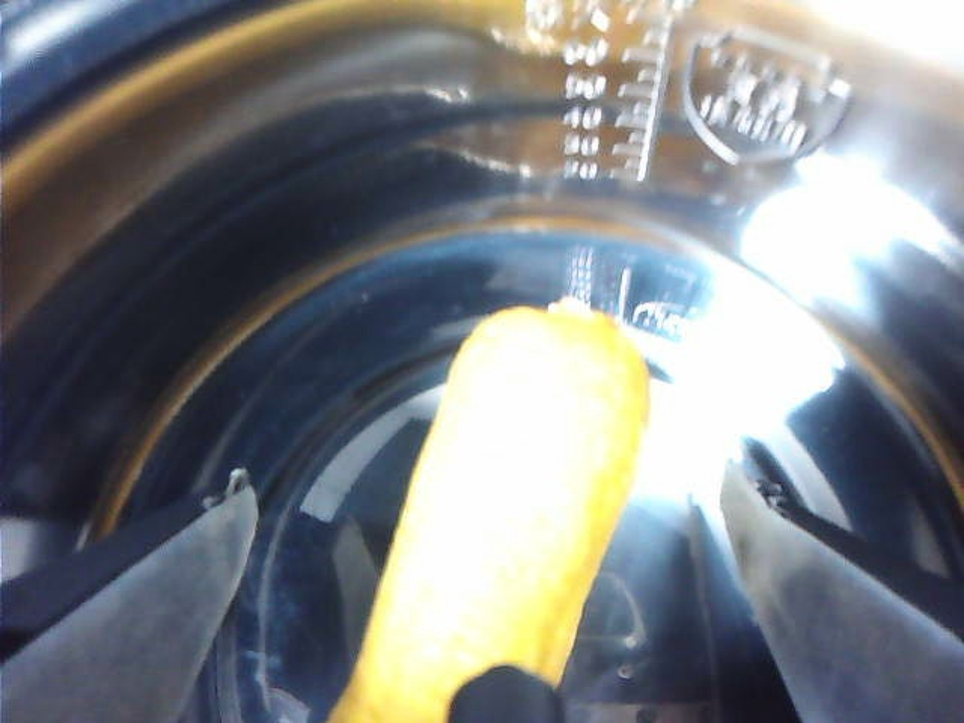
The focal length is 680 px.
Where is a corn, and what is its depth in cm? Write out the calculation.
Location: (523, 470)
Opposite edges: (406, 496), (599, 566)
Size in pixels = sqrt((599 - 406)**2 + (566 - 496)**2) = 205 px
Real size ~ 3.6 cm
Depth = focal length * real size / size in pixels = 680 * 3.6 / 205 = 11.9 cm
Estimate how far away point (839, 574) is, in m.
0.097
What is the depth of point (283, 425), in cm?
15.9
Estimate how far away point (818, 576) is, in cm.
10.2
